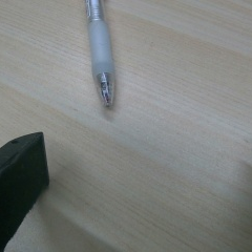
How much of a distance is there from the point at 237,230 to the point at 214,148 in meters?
0.035

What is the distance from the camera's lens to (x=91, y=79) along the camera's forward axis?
125 millimetres

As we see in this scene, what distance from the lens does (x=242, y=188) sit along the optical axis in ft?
0.318

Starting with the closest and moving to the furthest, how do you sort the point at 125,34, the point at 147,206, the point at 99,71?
the point at 147,206 < the point at 99,71 < the point at 125,34

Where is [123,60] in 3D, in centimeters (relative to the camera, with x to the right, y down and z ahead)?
(-0.1, -3.7, 13.0)

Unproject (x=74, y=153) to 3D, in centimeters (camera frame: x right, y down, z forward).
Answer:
(-2.3, 1.3, 10.7)

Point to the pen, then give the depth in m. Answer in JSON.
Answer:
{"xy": [100, 49], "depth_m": 0.123}

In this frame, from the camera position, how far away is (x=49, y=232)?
0.093 meters

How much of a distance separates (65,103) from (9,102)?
0.029 metres

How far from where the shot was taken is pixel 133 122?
0.113 meters

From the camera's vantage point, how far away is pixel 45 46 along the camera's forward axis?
137mm

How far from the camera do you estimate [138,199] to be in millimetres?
97

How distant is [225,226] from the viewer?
0.298 ft

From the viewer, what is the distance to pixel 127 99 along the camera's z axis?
0.119 meters

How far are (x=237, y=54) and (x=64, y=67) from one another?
10.0 cm

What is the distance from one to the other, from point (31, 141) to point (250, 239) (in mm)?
91

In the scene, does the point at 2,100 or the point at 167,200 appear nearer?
the point at 167,200
